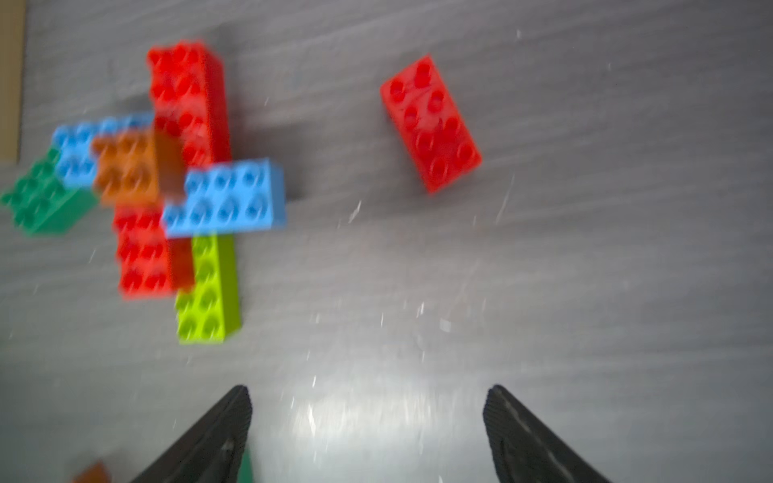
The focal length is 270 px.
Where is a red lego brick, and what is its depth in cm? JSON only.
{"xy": [417, 99], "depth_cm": 14.6}
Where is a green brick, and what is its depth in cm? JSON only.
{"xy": [207, 306], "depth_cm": 16.8}
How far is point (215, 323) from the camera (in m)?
0.169
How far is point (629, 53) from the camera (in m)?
0.149
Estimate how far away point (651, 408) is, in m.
0.154
